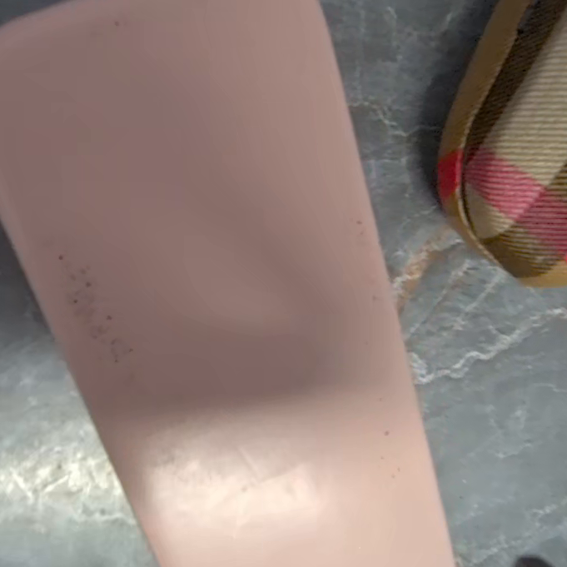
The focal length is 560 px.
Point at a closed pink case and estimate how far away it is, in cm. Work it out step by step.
Location: (206, 336)
Edge pixels: (83, 400), (393, 293)
Size in pixels = sqrt((393 - 83)^2 + (400 - 293)^2) = 328 px
Physical size: about 6.5 cm
Depth = focal length * physical size / size in pixels = 560 * 6.5 / 328 = 11.1 cm
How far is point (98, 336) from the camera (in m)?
0.100
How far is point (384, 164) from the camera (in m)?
0.148
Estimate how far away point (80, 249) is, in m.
0.096
